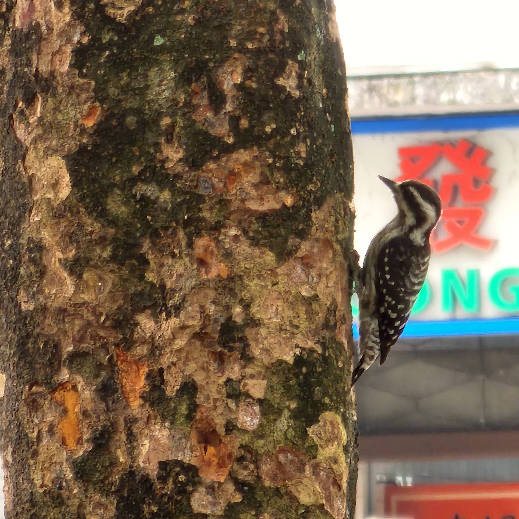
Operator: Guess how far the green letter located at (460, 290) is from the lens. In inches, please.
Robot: About 179.9 in.
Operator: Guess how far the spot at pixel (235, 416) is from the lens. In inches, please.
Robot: About 78.5 in.
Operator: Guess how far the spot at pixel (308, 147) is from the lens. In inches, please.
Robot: About 81.7 in.
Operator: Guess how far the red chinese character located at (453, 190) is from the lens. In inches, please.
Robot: About 186.8 in.
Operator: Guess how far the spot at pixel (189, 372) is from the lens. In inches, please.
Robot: About 78.2 in.
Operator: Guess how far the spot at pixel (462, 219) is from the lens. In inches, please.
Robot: About 184.8 in.
